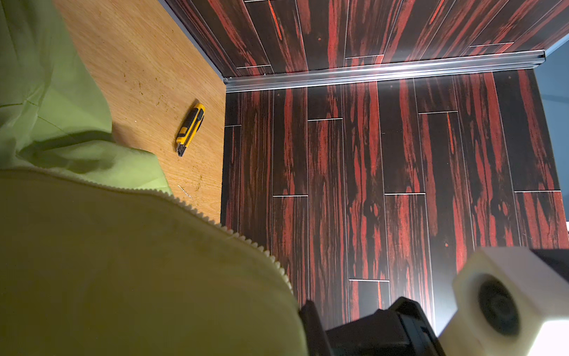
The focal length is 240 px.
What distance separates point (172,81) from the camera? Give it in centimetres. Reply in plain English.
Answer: It's roughly 51.6 centimeters from the lens.
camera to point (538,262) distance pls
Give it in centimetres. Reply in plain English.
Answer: It's roughly 7.7 centimeters from the lens.
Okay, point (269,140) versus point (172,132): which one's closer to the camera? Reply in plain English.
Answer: Closer: point (172,132)
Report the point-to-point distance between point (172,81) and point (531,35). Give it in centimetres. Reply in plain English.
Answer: My estimate is 88.3 centimeters.
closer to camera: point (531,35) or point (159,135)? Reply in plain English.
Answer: Point (159,135) is closest.
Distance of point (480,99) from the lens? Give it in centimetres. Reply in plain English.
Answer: 66.3 centimeters from the camera.
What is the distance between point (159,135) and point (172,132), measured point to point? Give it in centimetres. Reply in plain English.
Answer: The distance is about 4.1 centimeters.
